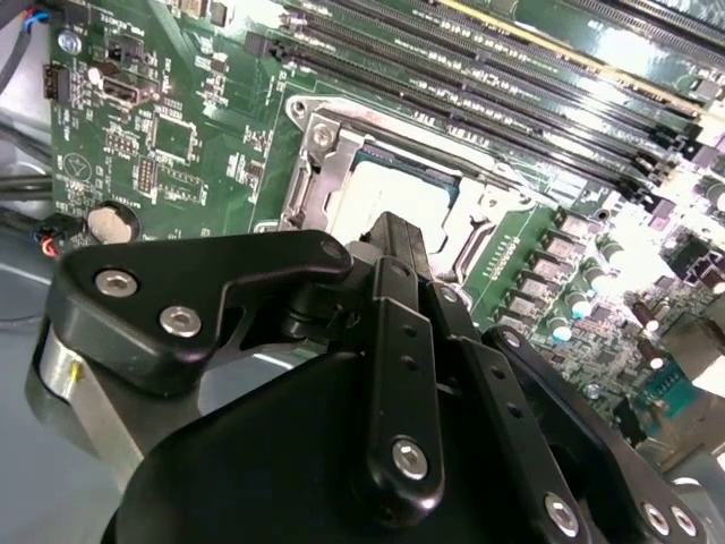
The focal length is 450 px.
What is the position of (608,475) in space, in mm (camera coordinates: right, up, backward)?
(48, -40, -87)

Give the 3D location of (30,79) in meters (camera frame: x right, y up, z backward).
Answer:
(-0.143, 0.081, -0.191)

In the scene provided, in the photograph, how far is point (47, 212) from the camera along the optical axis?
228mm

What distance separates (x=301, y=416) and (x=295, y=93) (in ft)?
0.437

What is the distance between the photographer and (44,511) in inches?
5.66

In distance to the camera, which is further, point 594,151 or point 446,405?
point 594,151

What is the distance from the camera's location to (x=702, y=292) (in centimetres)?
19.2

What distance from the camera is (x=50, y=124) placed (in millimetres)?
201

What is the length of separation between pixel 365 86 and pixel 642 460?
139 mm

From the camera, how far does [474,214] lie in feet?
0.598

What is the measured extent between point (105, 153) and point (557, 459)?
20.0 centimetres

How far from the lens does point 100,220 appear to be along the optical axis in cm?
20.0

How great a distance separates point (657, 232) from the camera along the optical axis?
7.11 inches

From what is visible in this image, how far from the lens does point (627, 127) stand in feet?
0.519

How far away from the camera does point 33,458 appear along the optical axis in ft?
0.509

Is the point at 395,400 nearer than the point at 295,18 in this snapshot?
Yes

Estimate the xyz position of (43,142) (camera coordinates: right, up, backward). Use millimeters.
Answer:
(-149, 59, -208)

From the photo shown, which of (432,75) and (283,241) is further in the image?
(432,75)

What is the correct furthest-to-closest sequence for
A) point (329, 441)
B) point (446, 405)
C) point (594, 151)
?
point (594, 151) > point (446, 405) > point (329, 441)

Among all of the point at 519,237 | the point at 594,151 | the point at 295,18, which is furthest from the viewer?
the point at 519,237

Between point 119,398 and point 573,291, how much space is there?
0.185 metres

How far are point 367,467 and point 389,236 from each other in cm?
9.1

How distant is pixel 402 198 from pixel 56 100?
0.143m
